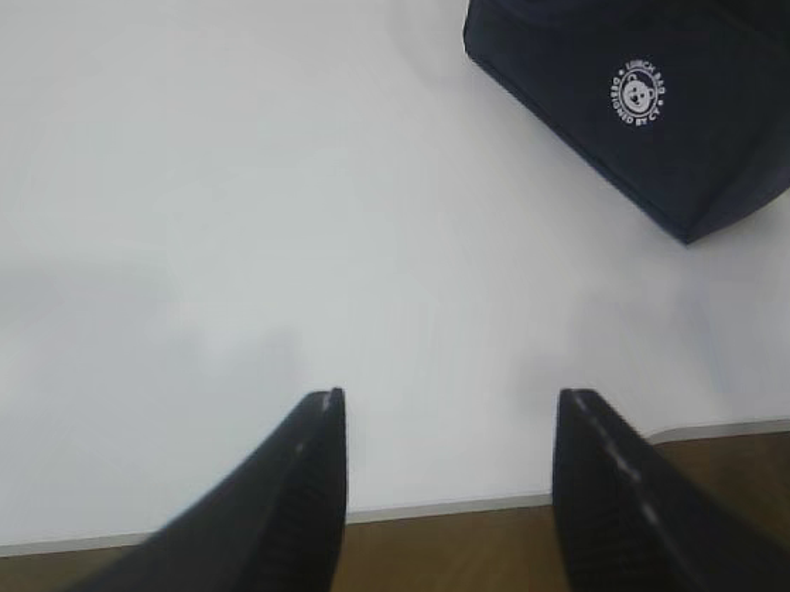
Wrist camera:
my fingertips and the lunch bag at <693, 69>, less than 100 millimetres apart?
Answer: no
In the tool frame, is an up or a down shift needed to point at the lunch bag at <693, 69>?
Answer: up
